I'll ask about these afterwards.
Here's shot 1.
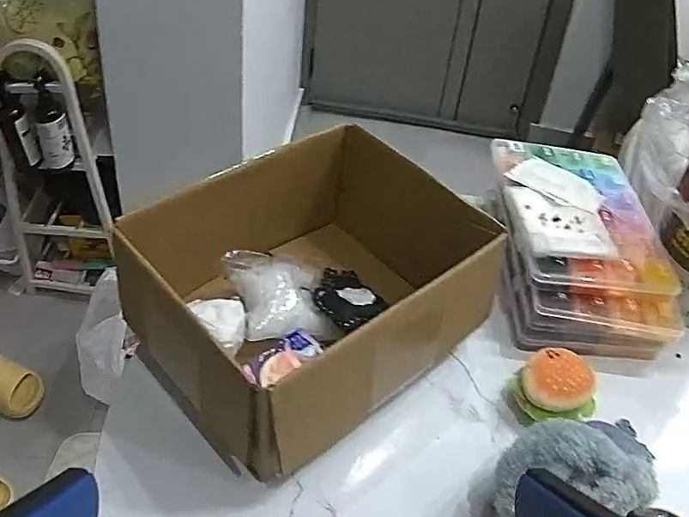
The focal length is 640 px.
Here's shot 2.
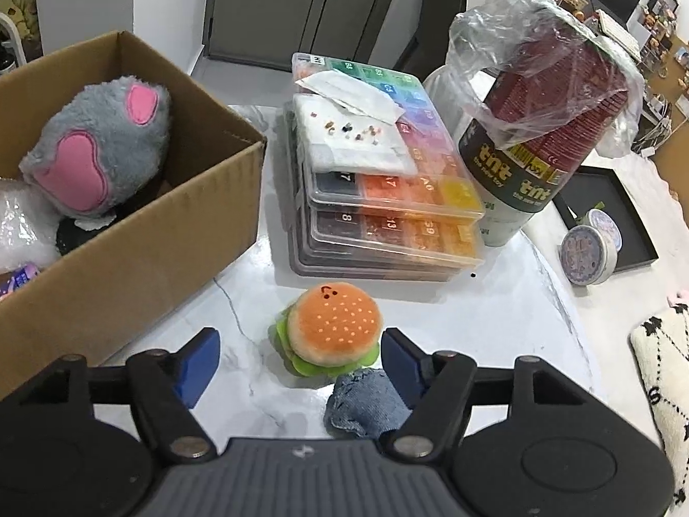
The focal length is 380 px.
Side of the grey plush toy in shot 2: left.
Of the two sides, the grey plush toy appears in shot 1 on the right.
